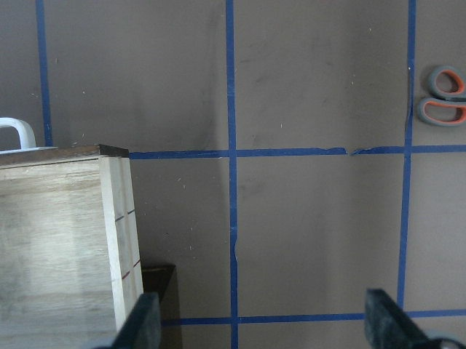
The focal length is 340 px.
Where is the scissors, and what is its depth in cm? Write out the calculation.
Position in the image: (453, 99)
Opposite edges: (441, 66), (441, 126)
Apparent span = 126 - 66 = 60 px
True span ≈ 7.7 cm
Distance from the camera = focal length × true span / apparent span = 340 × 7.7 / 60 = 43.6 cm
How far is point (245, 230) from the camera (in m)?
0.466
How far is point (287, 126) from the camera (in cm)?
44.9
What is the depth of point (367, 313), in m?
0.143
